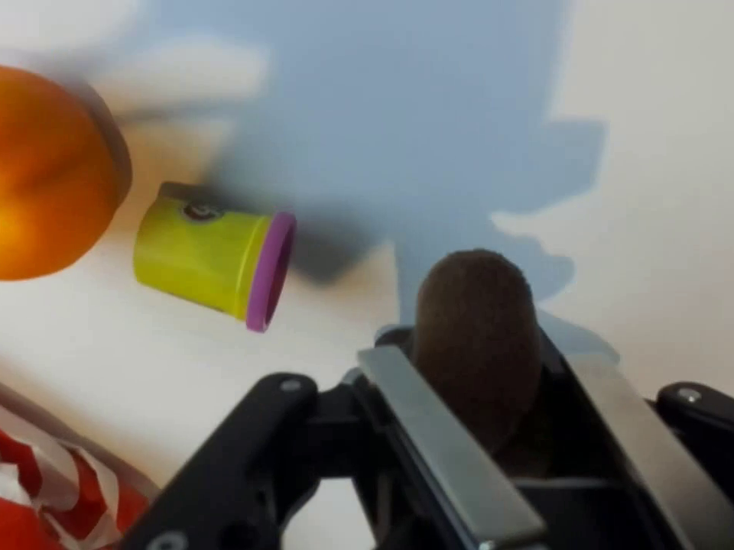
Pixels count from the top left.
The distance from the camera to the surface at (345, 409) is 11 cm.
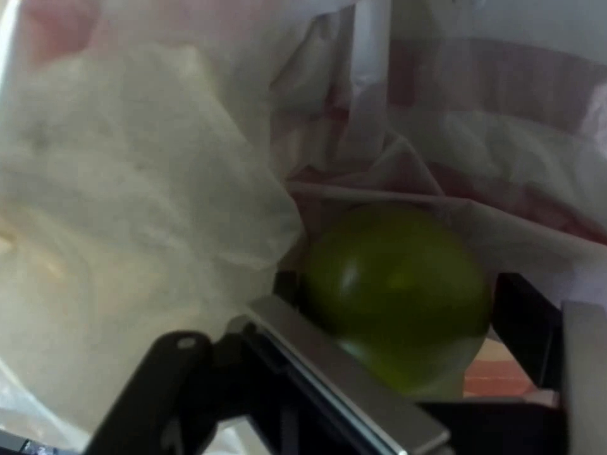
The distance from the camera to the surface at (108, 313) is 13 cm.
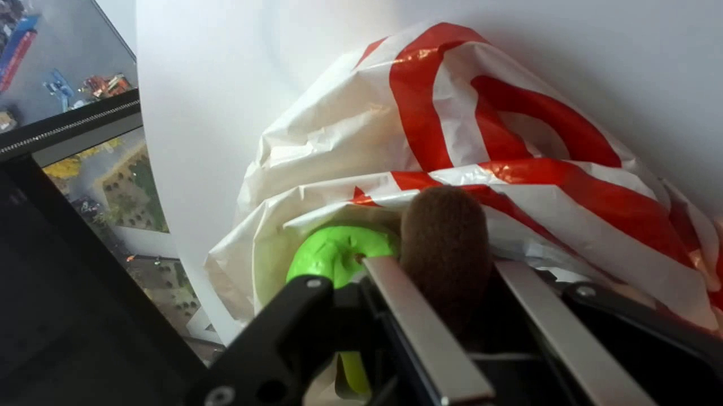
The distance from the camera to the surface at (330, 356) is 12 cm.
